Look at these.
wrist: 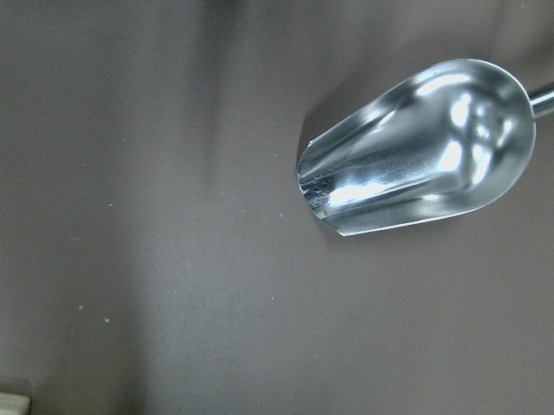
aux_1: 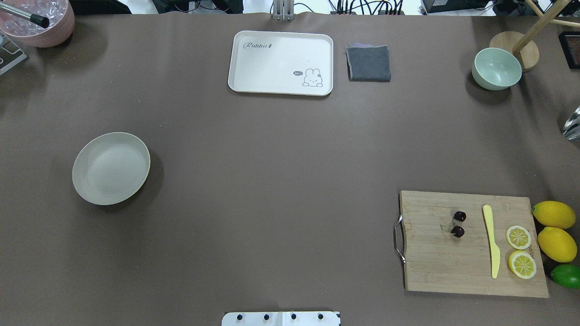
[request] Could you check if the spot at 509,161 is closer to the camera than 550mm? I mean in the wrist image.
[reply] yes
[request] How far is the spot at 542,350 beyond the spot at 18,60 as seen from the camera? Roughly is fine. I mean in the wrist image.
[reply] 101mm behind.
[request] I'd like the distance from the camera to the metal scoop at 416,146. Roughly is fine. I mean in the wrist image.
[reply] Roughly 260mm.
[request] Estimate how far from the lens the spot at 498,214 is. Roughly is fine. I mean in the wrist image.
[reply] 308mm or so.
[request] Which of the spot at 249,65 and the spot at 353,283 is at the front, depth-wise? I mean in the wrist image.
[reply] Closer: the spot at 249,65
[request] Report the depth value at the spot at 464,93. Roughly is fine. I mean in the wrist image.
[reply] Roughly 252mm from the viewpoint.
